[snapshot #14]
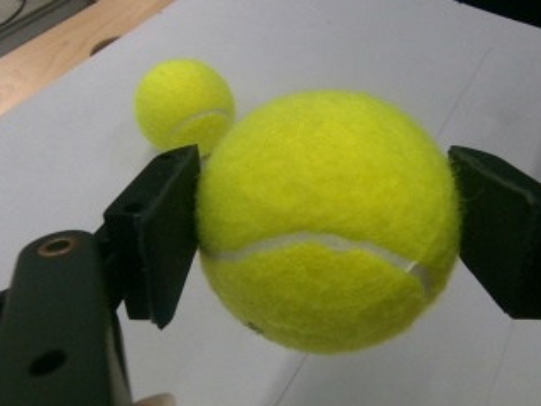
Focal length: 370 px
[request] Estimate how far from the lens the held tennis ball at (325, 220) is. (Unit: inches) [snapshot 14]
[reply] 3.2 in
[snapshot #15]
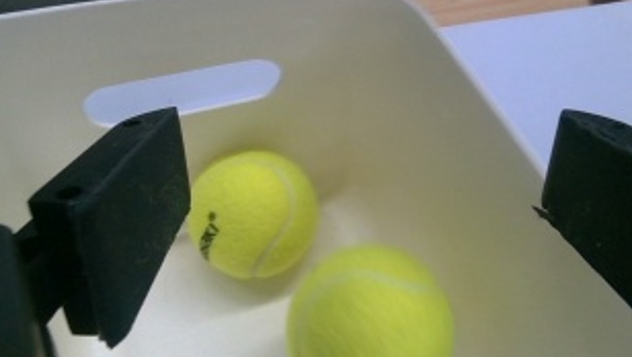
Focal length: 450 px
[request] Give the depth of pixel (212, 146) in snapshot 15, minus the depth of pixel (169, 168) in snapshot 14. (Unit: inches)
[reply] 5.1 in
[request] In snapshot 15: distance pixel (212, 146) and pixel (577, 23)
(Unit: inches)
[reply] 14.6 in
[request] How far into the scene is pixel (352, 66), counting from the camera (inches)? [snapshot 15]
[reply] 8.0 in
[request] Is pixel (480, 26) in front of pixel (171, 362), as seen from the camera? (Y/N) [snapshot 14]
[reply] N
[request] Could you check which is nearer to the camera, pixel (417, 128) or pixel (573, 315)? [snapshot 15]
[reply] pixel (573, 315)
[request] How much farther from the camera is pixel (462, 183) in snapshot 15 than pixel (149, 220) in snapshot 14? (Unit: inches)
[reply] 3.8 in
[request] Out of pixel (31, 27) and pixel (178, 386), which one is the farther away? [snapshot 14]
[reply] pixel (31, 27)
